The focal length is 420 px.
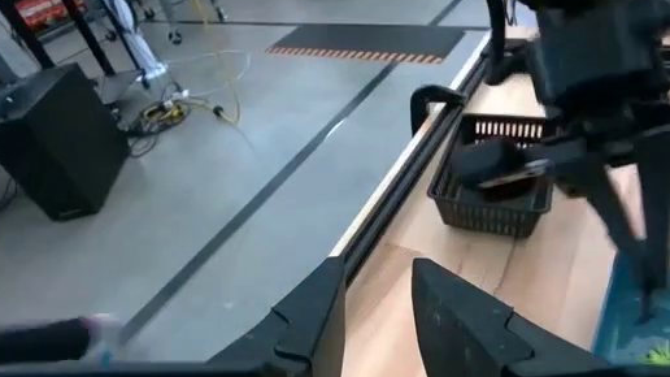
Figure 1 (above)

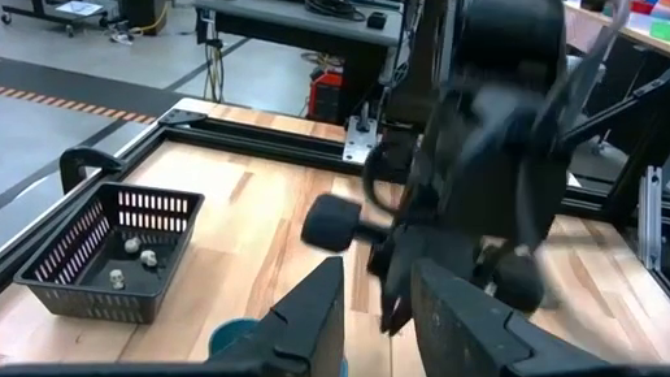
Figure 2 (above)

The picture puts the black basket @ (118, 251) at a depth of 0.44 meters.
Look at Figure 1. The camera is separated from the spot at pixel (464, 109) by 0.61 meters.
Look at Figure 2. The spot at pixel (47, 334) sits 0.35 meters from the camera.
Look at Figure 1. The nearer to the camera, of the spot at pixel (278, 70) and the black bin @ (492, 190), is the black bin @ (492, 190).
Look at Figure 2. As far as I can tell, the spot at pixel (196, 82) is 3.18 meters from the camera.
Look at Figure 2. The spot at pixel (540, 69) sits 0.25 meters from the camera.
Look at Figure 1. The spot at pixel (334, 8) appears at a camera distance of 3.82 meters.
